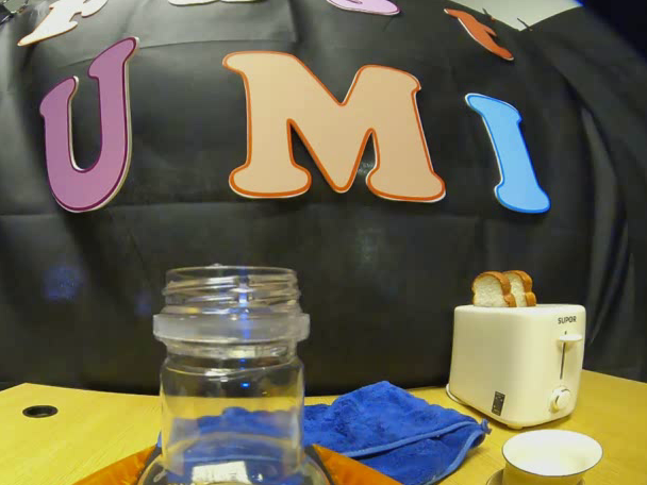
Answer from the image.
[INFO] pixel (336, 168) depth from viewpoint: 56.0 centimetres
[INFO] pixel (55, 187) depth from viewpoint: 47.5 centimetres
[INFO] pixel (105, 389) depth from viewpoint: 45.3 centimetres
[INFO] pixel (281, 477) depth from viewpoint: 7.5 centimetres
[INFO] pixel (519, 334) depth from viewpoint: 37.0 centimetres
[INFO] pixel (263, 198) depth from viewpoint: 54.2 centimetres
